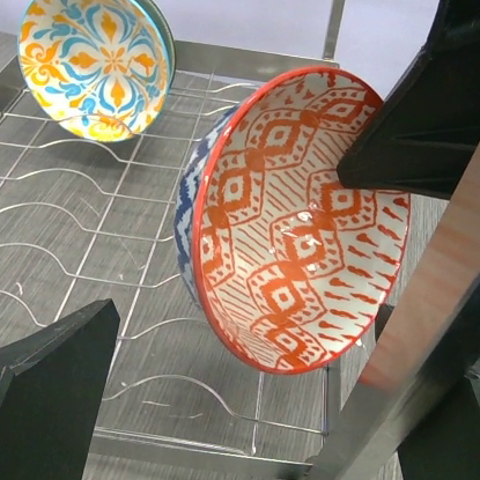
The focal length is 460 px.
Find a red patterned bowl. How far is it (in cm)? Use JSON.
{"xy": [297, 252], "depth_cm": 22.0}
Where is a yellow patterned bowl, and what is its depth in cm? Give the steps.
Pixel: (94, 56)
Endpoints: (43, 109), (142, 10)
Size in pixels = sqrt((142 - 43)^2 + (109 - 10)^2) = 140 px
Real size: about 11.7 cm
Distance = focal length * real size / size in pixels = 460 * 11.7 / 140 = 38.4 cm
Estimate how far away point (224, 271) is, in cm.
20.0
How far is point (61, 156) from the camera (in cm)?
42.2
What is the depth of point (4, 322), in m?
0.310
